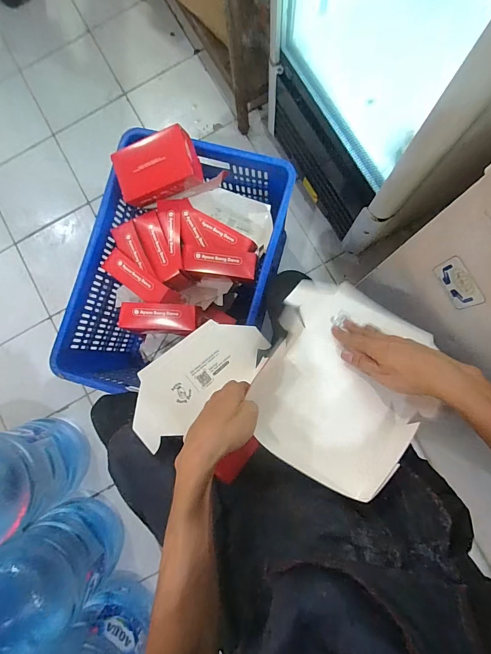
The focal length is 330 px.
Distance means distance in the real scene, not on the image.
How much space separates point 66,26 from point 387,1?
1240 mm

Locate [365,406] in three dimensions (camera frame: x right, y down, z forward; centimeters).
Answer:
(16.5, 10.9, 45.7)

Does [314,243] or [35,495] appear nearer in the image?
[35,495]

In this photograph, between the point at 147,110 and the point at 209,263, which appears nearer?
the point at 209,263

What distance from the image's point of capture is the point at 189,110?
3.907 ft

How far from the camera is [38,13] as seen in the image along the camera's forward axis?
1.28 metres

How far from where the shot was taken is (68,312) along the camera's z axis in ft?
2.50

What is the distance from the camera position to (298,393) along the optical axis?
0.47m

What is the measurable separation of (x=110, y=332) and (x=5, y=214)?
28.13 inches

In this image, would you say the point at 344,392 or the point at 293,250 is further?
the point at 293,250

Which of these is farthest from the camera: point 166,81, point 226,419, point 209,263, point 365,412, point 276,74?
point 166,81

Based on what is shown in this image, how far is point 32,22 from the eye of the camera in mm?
1288

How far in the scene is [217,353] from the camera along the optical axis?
1.952 feet

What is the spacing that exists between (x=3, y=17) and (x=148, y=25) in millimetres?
577

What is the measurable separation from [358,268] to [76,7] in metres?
1.46

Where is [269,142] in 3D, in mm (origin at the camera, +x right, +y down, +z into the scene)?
(83, -641, 1155)

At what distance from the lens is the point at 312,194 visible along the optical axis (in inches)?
40.96

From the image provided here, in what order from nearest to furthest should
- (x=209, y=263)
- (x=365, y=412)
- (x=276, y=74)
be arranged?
(x=365, y=412) < (x=209, y=263) < (x=276, y=74)

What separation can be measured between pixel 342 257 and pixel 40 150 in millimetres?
1156

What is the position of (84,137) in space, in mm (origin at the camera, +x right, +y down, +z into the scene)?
(-588, -695, 1215)

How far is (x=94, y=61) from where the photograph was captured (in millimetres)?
1242

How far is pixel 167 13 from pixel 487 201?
4.731ft

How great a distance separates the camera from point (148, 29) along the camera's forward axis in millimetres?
1224
